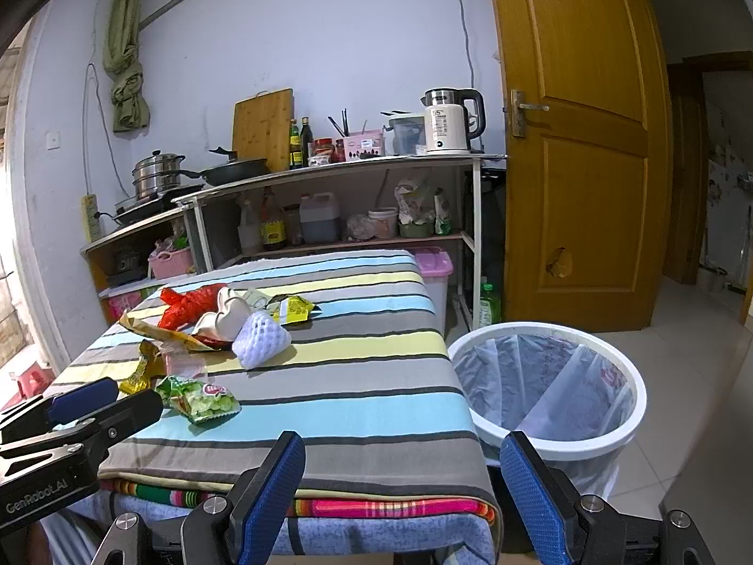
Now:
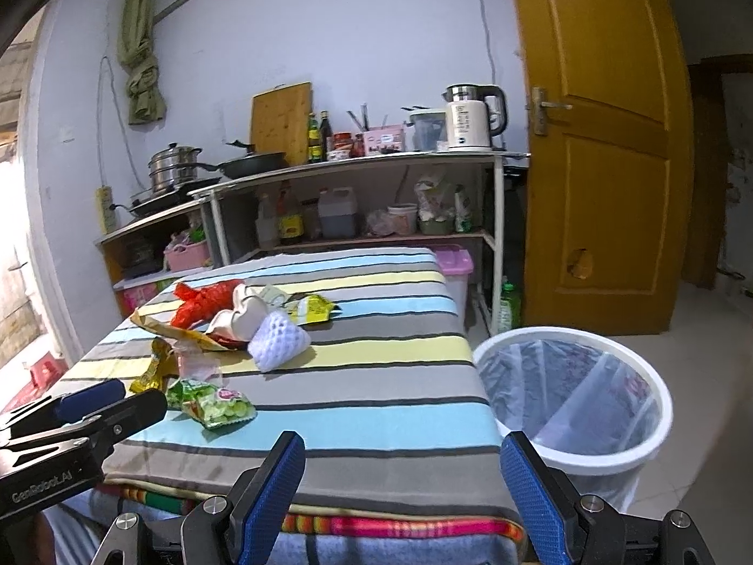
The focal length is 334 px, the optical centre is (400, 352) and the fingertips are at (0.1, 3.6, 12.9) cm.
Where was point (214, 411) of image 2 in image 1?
[201, 406]
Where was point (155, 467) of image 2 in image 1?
[145, 461]
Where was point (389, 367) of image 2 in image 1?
[367, 361]
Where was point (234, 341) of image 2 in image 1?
[219, 342]
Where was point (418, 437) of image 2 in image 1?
[393, 424]
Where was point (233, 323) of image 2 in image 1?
[217, 323]
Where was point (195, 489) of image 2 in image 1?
[183, 477]
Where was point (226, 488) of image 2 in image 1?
[214, 478]
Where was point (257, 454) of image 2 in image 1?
[242, 445]
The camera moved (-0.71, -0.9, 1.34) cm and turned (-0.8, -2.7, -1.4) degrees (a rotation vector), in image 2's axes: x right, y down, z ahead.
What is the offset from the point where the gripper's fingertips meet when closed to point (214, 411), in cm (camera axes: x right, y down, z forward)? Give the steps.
In image 1: (201, 406)
Lens distortion: large, but it has little effect on this depth
With the camera's turn undone = (201, 406) rotated by (0.8, 2.7, 1.4) degrees = (221, 395)
Shift in y = 395 − 411 = -16 px
Pixels from centre = 395 − 352 = 43 px
Depth = (focal length × move down − pixels from centre × move ahead) / shift = (334 × (-0.9) − 43 × 1.34) / (-16) = (-300.6 − 57.62) / (-16) = -358.22 / (-16) = 22.4 cm
Right of the camera ≈ -14.2 cm
Down from the camera ≈ 4.5 cm
Offset = (right, down, depth) − fingertips = (-14.2, 4.5, 22.4) − (0.1, 3.6, 12.9) = (-14.3, 0.9, 9.5) cm
Is that point where the fingertips would close? no
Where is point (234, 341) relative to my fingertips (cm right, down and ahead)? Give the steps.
In image 1: (219, 342)
Lens distortion: too large to triangulate
Estimated depth ≈ 30.4 cm
Right of the camera ≈ -16.5 cm
Down from the camera ≈ -1.1 cm
Offset = (right, down, depth) − fingertips = (-16.5, -1.1, 30.4) − (0.1, 3.6, 12.9) = (-16.6, -4.7, 17.5) cm
Is that point where the fingertips would close? no
